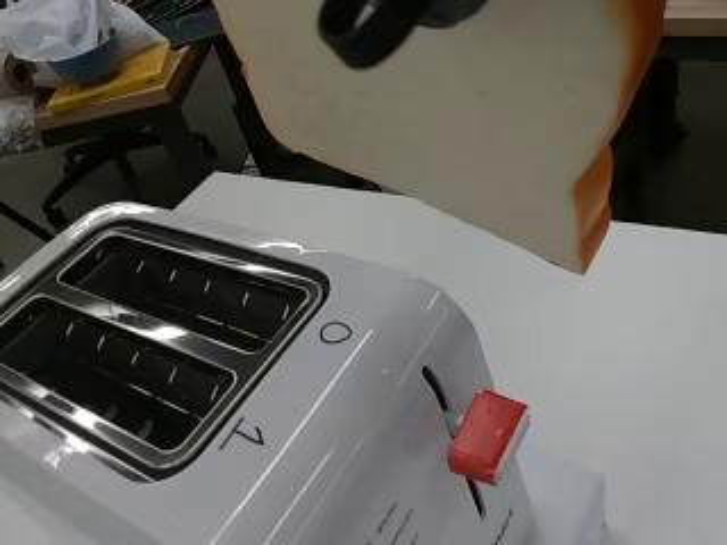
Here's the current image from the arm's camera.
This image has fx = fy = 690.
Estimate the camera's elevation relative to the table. About 41.9 cm
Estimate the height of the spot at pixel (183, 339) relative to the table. About 23.5 cm
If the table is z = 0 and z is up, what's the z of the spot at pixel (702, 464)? About 0.0 cm
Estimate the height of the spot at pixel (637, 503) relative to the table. About 0.0 cm
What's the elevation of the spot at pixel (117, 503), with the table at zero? About 23.6 cm
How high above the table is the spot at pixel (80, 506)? About 23.4 cm
